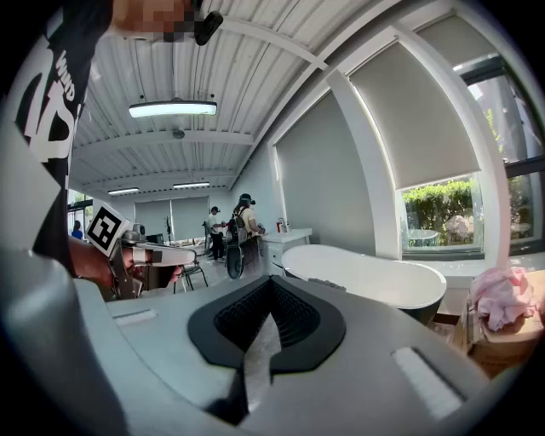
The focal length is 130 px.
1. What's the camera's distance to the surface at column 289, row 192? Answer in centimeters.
223.5 cm.
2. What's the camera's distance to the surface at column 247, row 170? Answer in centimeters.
359.1 cm.
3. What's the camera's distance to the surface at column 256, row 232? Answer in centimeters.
185.7 cm.
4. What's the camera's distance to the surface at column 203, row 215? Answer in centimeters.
468.1 cm.
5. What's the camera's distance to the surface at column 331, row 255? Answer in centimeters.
128.4 cm.
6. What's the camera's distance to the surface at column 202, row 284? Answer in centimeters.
202.1 cm.
